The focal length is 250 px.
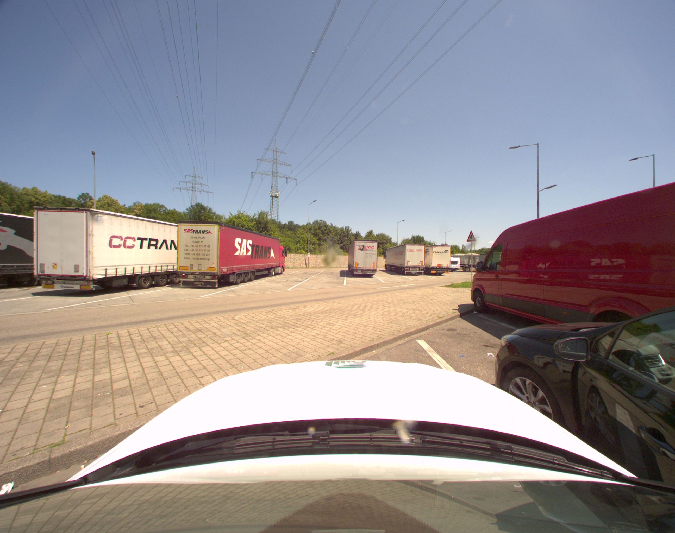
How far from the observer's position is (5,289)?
13.4 metres

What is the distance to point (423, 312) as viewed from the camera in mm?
7583

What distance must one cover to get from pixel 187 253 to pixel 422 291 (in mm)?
13552

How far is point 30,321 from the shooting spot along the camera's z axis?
23.1 feet

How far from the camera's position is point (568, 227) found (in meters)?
4.63

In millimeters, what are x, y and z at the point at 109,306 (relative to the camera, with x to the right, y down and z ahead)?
(-8792, 1571, 9552)

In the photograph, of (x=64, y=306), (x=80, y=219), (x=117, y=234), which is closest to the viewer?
(x=64, y=306)

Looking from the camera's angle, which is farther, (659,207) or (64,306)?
(64,306)

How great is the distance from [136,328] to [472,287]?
30.9 ft

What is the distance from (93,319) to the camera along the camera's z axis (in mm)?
7179

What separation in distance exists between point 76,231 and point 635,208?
703 inches

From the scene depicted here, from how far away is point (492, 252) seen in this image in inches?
291

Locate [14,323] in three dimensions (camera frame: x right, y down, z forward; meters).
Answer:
(-8.93, 1.56, 6.88)

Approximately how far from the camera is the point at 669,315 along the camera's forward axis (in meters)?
1.35

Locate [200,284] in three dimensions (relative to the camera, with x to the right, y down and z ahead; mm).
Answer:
(-8486, 1146, 15149)

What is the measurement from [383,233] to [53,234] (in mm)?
68371

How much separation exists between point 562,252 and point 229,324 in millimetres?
7047

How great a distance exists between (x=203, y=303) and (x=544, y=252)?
36.2ft

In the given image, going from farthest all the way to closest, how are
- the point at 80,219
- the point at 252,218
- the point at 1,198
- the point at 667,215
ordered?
the point at 1,198
the point at 252,218
the point at 80,219
the point at 667,215

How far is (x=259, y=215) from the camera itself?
44.9 meters

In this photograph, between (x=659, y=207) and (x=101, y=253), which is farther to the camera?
(x=101, y=253)

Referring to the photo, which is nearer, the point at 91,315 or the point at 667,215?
the point at 667,215

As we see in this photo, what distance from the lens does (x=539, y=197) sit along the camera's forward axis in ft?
74.5
